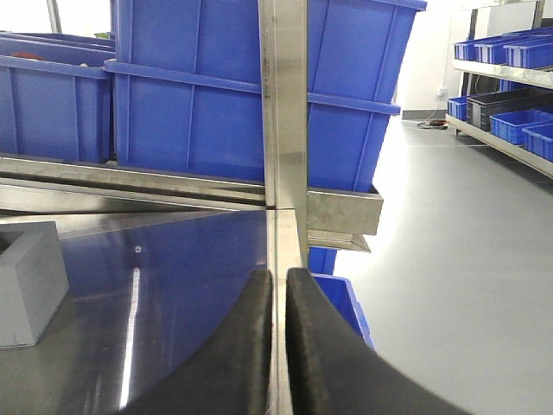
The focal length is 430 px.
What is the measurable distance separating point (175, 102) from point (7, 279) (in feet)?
1.338

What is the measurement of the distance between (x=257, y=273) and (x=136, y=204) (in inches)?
23.22

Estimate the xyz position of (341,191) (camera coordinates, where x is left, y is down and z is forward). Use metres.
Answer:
(-0.107, -0.005, 0.712)

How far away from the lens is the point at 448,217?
246.2 centimetres

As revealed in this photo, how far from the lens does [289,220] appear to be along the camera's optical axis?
608 millimetres

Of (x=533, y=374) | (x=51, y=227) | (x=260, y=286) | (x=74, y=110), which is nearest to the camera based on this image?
(x=260, y=286)

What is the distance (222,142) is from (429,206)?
7.183ft

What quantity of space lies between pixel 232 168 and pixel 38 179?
1.006 ft

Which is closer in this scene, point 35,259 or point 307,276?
point 307,276

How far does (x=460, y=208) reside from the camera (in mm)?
2578

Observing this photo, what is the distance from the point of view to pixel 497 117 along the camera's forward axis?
3.491 meters

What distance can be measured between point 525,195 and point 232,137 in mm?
2637

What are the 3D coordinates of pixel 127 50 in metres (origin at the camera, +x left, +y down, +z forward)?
(0.234, -0.225, 0.669)

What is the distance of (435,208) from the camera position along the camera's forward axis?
2.592 metres

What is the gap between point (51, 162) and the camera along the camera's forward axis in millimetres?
678

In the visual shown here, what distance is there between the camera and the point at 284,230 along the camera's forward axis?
1.887 feet

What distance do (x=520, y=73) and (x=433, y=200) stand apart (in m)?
1.230

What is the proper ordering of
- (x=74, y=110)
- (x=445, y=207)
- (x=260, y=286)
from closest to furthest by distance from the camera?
(x=260, y=286) < (x=74, y=110) < (x=445, y=207)

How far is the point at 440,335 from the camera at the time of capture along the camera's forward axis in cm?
150.6

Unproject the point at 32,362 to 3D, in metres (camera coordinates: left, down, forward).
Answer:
(0.201, 0.137, 0.351)

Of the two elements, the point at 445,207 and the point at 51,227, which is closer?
the point at 51,227

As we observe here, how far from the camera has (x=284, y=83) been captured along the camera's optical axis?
585 millimetres

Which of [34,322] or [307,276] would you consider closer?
[307,276]
